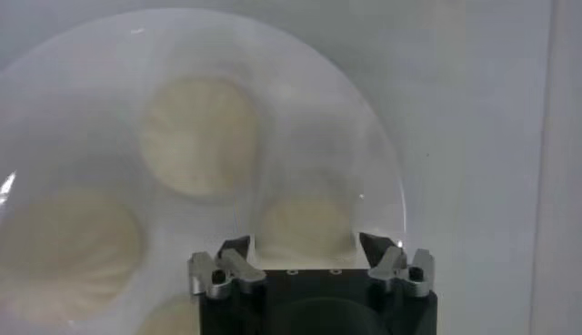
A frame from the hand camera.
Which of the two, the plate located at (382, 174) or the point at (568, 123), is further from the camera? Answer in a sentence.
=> I'd go with the point at (568, 123).
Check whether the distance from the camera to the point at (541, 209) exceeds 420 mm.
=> No.
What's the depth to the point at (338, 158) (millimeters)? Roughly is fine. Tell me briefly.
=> 239 mm, roughly.
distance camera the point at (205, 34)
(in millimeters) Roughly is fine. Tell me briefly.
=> Estimated at 198 mm.
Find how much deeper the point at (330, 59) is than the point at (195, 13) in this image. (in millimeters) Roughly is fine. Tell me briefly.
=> By about 37 mm.
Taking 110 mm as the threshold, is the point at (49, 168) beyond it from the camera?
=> Yes.
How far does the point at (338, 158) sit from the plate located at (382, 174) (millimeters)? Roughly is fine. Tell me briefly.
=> Just about 37 mm.
